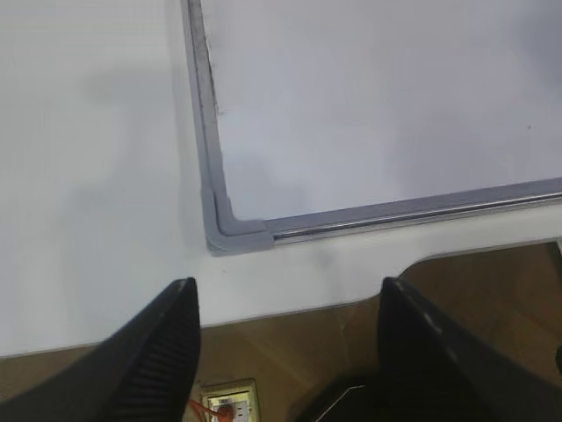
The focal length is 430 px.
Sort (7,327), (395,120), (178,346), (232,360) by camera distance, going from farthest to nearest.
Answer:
(232,360), (395,120), (7,327), (178,346)

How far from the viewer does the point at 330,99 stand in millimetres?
350

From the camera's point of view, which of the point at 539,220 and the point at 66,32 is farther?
the point at 66,32

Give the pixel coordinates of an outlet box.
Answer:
(226, 404)

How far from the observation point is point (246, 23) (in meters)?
0.381

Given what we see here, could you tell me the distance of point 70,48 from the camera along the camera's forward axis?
0.377m

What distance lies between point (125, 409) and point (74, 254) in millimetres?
266

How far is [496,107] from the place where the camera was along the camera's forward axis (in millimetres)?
349

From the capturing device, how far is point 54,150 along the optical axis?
33.7 cm

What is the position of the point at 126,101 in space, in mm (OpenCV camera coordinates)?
(-127, -78, 356)

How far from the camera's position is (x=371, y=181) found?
32.2 cm

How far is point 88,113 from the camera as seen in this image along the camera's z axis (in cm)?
35.1

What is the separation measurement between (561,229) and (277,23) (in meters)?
0.281

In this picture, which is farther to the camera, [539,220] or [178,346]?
[539,220]

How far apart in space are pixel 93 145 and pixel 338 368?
3.014 feet

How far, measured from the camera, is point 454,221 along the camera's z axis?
31.7 cm

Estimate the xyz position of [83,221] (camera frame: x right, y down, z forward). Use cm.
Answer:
(-14.2, 1.8, 31.4)

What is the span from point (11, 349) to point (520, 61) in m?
0.438
